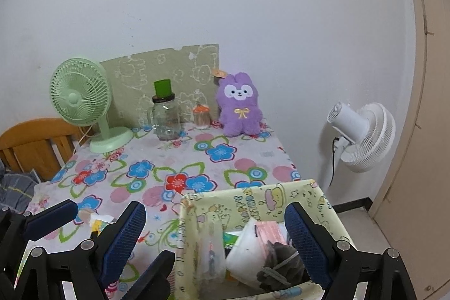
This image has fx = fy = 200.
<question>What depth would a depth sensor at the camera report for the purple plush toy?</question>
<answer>Roughly 59.6 cm.</answer>
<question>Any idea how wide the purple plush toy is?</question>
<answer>Roughly 11.9 cm.</answer>
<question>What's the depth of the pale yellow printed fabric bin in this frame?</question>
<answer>Roughly 26.9 cm.</answer>
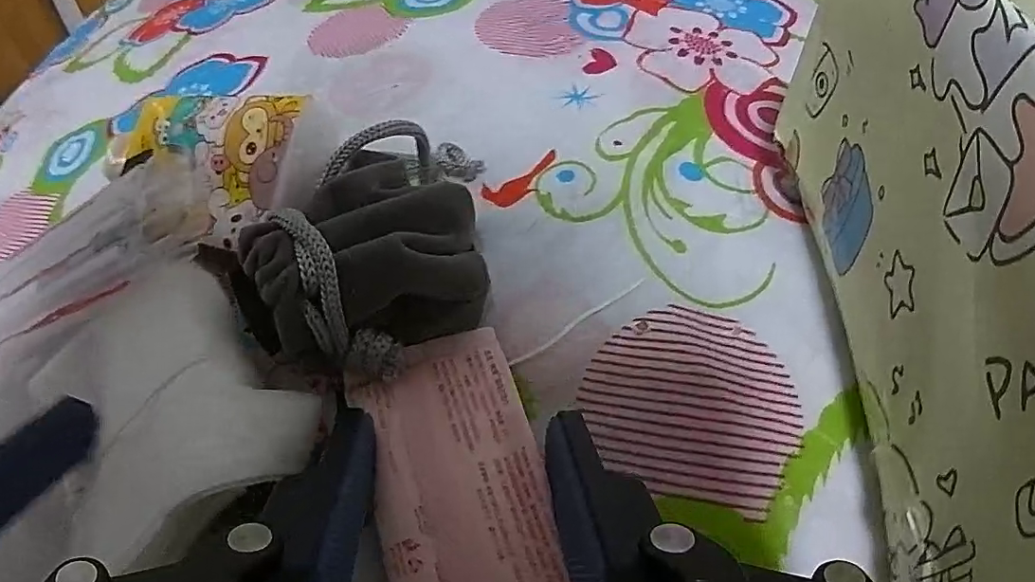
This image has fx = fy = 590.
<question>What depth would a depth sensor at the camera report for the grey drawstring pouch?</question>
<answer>Roughly 12.8 cm.</answer>
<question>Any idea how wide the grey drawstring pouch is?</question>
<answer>Roughly 5.9 cm.</answer>
